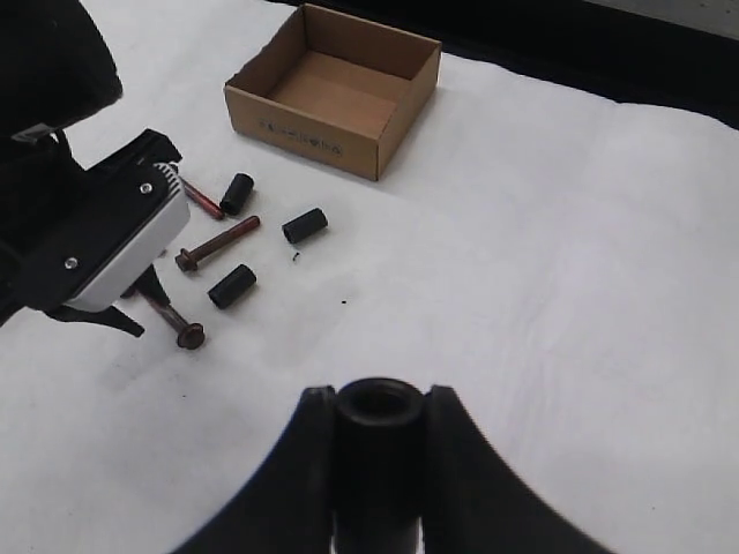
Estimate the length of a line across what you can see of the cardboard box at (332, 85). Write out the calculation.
True size ≈ 15.8 cm
Edge pixels: (253, 58), (419, 116)
Apparent size = √((419 - 253)² + (116 - 58)²) = 176 px
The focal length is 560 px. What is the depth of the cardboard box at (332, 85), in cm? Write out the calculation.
Distance from the camera = focal length × true size / apparent size = 560 × 15.8 / 176 = 50.3 cm
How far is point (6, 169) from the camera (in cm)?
21.1
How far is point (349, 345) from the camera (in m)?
0.40
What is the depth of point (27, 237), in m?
0.23
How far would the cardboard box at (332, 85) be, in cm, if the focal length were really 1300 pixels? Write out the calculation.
Distance from the camera = focal length × true size / apparent size = 1300 × 15.8 / 176 = 116.7 cm
